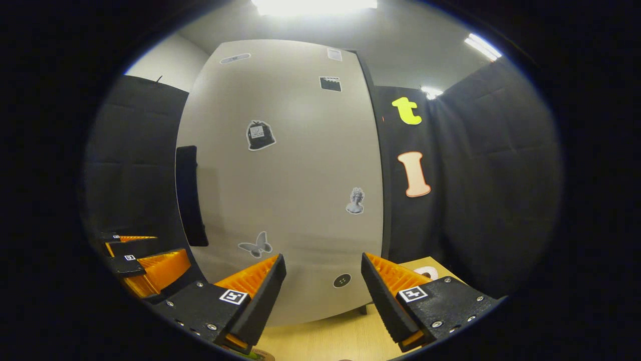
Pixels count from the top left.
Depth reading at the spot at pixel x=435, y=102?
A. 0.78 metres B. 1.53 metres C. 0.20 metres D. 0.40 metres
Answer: A.
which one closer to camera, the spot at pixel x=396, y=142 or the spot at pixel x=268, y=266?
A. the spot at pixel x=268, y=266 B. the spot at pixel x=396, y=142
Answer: A.
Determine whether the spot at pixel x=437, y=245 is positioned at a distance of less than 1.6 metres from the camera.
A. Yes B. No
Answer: A.
